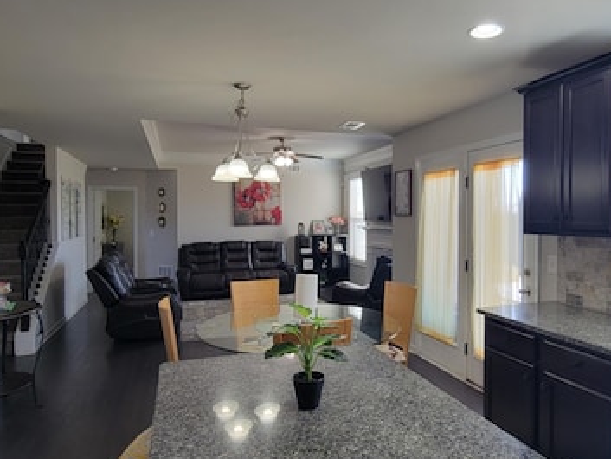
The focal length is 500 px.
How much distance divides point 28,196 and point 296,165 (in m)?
4.25

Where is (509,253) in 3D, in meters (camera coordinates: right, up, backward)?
(1.61, -0.19, -3.80)

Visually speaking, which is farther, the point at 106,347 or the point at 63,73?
the point at 106,347

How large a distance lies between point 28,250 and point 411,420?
531 cm

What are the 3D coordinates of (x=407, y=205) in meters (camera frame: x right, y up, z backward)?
(1.11, 0.26, -5.35)

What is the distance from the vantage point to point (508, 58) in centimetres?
289

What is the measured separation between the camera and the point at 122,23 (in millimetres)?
2520

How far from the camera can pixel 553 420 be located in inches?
98.1

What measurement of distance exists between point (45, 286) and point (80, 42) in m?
4.14

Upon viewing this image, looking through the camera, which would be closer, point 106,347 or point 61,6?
point 61,6

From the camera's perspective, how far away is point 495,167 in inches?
154

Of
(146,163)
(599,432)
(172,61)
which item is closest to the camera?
(599,432)

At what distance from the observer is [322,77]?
3347 mm

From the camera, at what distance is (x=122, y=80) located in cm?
350

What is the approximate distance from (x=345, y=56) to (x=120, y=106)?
221 cm

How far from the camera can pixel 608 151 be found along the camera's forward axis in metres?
2.47

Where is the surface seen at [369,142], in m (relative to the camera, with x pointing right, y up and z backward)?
(0.97, 1.28, -7.41)

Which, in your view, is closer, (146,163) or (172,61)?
(172,61)

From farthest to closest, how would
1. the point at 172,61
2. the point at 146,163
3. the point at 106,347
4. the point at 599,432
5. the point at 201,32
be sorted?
the point at 146,163 > the point at 106,347 > the point at 172,61 > the point at 201,32 > the point at 599,432

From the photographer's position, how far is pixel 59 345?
6.00 m

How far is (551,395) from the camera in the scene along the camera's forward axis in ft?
8.18

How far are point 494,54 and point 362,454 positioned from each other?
2435 mm

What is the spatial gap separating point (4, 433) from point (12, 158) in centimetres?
498
